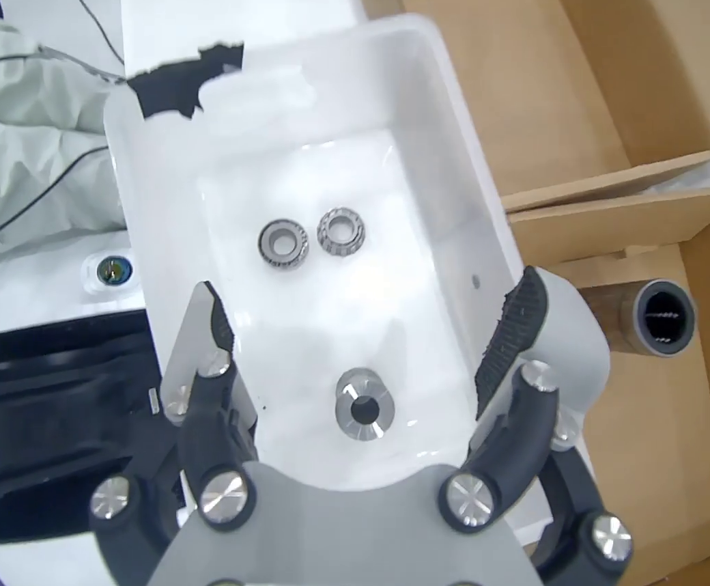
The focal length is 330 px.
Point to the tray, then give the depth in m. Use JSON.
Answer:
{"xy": [475, 200], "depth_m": 0.184}

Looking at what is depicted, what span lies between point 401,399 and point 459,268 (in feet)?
0.365

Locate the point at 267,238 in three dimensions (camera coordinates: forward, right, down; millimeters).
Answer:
(246, -66, -42)

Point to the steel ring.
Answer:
[364,405]

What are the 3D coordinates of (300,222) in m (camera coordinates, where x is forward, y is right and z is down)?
(0.264, -0.045, -0.058)

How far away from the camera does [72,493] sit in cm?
50.6

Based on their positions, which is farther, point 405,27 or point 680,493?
point 680,493

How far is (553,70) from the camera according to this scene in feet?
0.886

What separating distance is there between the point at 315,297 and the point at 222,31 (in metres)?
0.253

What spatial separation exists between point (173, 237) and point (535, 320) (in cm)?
26.1

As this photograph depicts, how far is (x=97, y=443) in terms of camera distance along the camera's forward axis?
1.758 feet

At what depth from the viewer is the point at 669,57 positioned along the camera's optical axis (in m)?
0.215

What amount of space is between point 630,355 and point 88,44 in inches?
52.49

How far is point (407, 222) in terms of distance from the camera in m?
0.266

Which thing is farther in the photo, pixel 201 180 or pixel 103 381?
pixel 103 381

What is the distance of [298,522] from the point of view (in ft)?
0.189

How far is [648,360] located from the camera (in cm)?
25.8

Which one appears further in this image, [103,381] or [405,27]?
[103,381]

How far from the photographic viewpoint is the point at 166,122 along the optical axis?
19.6cm
